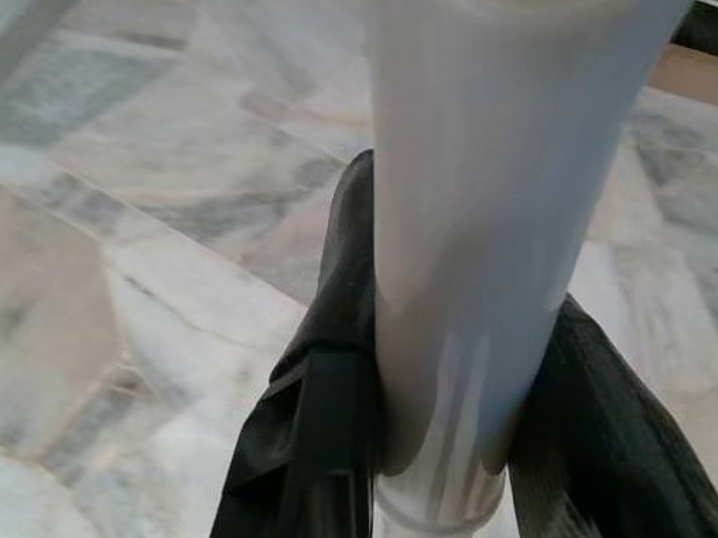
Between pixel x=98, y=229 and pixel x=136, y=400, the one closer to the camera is pixel x=136, y=400.
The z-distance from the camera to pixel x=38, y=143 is 102.9 centimetres.
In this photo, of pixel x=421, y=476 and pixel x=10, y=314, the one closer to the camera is pixel x=421, y=476.
